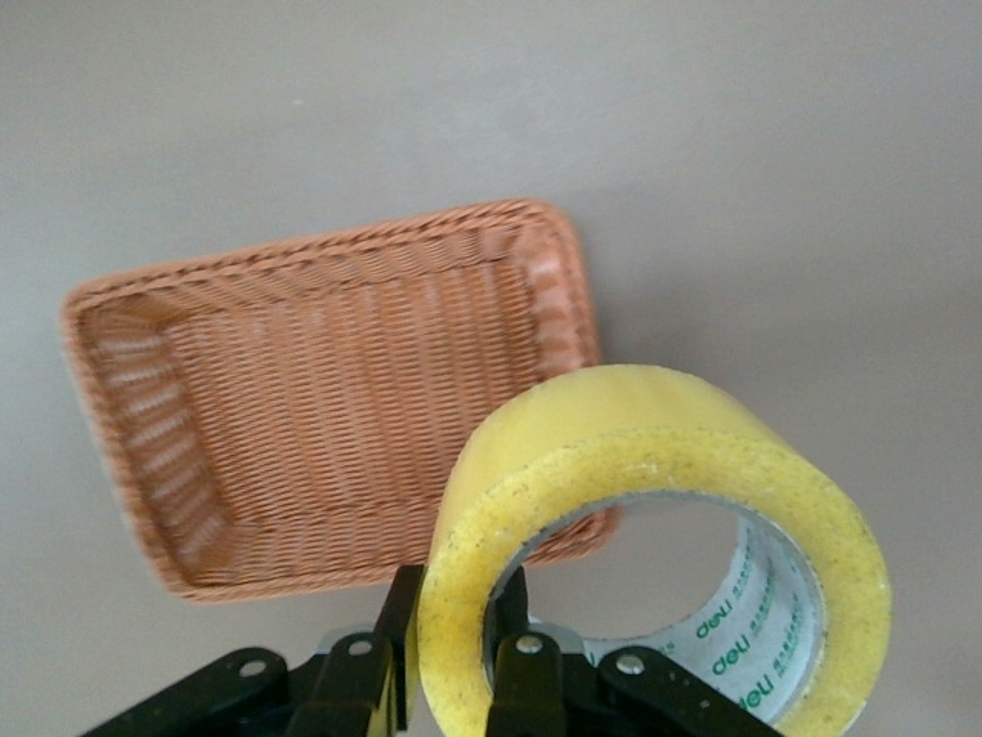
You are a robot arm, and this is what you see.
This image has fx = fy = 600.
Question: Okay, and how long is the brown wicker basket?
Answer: 13 inches.

